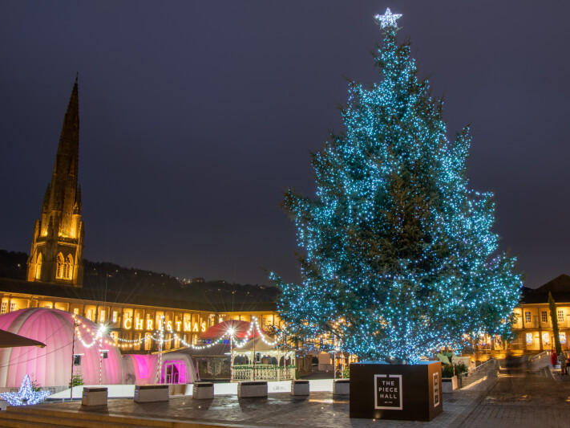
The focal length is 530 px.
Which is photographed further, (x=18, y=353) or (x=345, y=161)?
(x=18, y=353)

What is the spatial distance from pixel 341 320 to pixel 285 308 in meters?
1.77

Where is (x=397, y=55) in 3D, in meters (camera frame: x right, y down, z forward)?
(3.54, -4.98, 16.78)

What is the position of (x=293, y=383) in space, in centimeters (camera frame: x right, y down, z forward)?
(30, 632, 1988)

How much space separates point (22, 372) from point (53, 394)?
4.11m

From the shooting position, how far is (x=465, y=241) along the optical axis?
49.2 feet

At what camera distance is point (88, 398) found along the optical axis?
1553cm

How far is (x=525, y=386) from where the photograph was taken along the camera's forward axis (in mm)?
23274

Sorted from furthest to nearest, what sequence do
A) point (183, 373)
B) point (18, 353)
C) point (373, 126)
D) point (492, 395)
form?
point (183, 373) → point (18, 353) → point (492, 395) → point (373, 126)

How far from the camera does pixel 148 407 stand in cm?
1549

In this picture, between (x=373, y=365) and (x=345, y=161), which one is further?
(x=345, y=161)

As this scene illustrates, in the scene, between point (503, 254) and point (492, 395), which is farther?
point (492, 395)

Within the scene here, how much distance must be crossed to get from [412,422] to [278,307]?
5917 mm

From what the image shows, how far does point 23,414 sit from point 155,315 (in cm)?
6182

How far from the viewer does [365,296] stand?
14.9 meters

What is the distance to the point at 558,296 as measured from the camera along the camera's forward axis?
77.6 m

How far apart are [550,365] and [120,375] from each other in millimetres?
28472

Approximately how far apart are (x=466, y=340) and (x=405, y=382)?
17.3 feet

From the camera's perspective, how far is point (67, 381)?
90.4ft

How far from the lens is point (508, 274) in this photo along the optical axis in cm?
1588

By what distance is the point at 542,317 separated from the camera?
256 feet

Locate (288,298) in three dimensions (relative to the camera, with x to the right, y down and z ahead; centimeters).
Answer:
(10, 264, 1666)

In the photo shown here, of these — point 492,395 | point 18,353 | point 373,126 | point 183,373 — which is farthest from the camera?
point 183,373
